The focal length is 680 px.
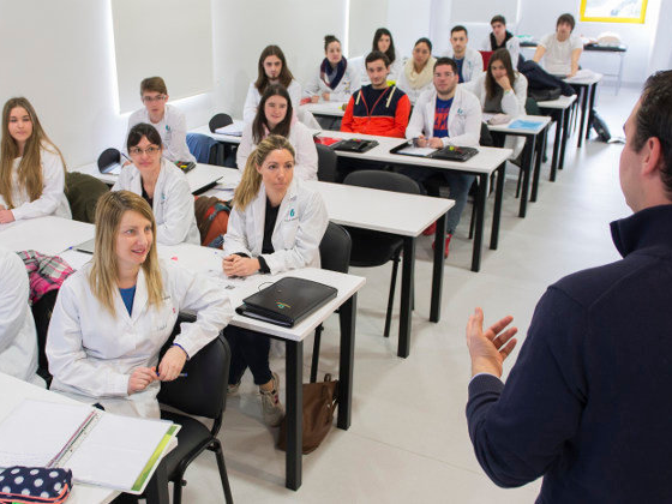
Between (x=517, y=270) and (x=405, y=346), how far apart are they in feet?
5.29

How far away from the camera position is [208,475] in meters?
2.89

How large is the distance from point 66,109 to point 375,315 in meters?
2.77

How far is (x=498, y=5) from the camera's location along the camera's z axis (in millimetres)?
12614

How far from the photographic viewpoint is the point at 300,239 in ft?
10.9

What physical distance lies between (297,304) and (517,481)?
1.56 m

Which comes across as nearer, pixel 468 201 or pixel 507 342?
pixel 507 342

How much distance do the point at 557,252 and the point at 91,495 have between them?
15.0ft

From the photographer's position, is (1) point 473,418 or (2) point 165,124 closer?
(1) point 473,418

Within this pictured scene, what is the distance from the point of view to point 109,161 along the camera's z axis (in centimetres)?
513

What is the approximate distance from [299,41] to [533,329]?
7.80 meters

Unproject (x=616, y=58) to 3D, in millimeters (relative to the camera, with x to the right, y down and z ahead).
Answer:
(4932, -3447, 12763)

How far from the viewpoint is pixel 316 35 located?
28.9 ft

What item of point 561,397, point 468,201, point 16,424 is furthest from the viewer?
point 468,201

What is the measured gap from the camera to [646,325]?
1.02 metres

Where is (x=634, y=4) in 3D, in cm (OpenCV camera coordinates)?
(512, -430, 1248)

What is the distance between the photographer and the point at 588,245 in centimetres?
568

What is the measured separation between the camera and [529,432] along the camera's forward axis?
3.64 feet

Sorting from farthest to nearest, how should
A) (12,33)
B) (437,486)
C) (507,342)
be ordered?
(12,33)
(437,486)
(507,342)

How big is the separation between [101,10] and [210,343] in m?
3.78

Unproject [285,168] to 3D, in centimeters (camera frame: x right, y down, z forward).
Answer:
(-25, -41, 333)

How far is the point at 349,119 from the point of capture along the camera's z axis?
6264 mm

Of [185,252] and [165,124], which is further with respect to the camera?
[165,124]
